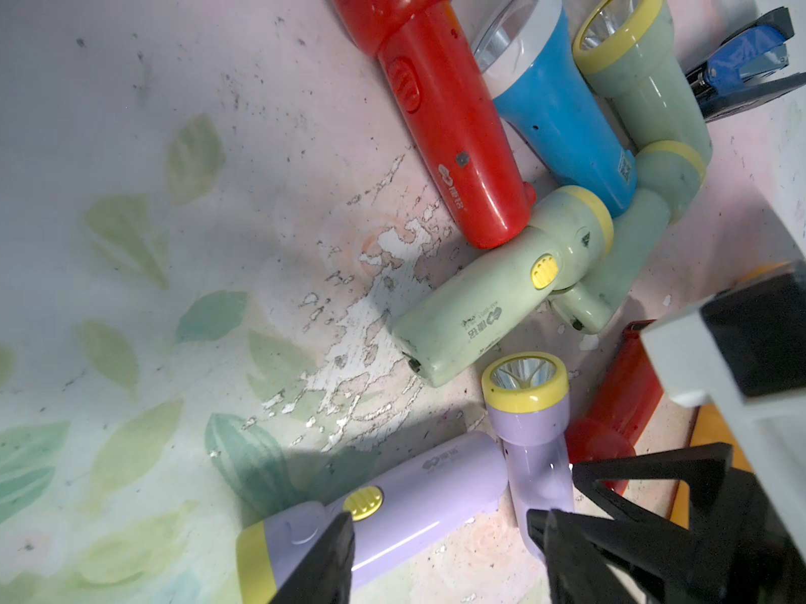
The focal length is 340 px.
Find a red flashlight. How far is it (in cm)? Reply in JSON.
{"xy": [408, 32], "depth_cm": 12.4}
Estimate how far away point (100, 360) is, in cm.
11.6
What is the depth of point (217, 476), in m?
0.138
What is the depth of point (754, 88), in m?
0.250
